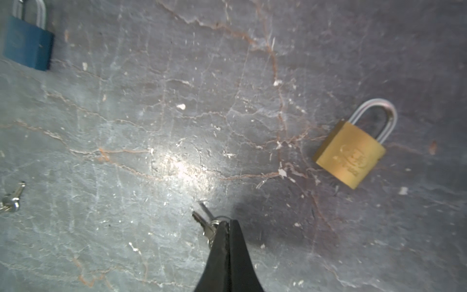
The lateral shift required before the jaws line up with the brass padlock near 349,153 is 6.0 centimeters to the right.
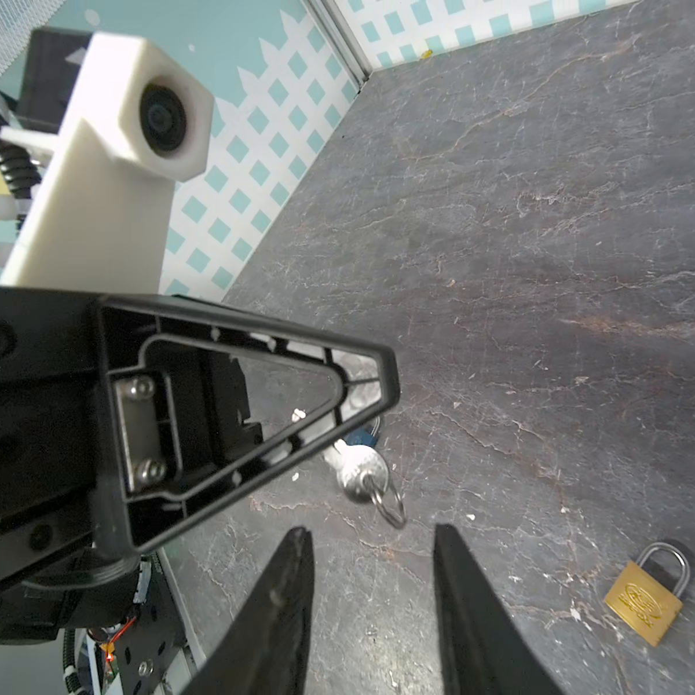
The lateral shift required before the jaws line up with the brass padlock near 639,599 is 13.1 centimeters to the right.
